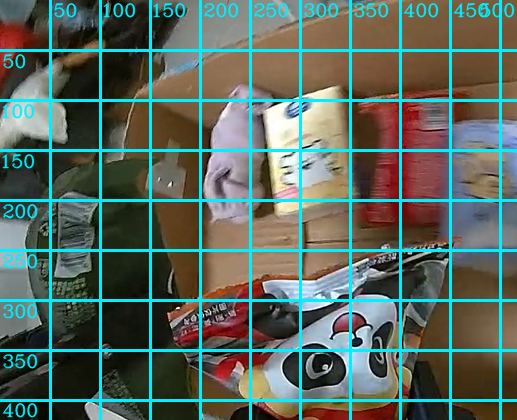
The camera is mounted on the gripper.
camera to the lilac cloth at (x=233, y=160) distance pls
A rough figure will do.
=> 347 mm.
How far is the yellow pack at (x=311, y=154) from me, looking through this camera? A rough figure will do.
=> 300 mm.
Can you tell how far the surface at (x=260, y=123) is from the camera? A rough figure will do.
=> 344 mm.
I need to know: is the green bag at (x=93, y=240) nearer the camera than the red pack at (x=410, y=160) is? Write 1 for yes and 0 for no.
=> 1
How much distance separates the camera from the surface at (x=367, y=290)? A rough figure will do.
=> 106 mm.
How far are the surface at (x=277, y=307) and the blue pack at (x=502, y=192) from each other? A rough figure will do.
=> 187 mm.
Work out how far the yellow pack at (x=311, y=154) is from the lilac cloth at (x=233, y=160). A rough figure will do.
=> 75 mm.
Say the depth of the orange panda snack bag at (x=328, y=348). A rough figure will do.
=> 94 mm.
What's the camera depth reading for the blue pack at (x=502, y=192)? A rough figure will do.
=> 223 mm.
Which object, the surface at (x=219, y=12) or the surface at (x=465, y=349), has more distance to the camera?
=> The surface at (x=219, y=12).
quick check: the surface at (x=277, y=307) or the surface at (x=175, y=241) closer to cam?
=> The surface at (x=277, y=307).
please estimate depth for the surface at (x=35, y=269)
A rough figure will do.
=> 153 mm.
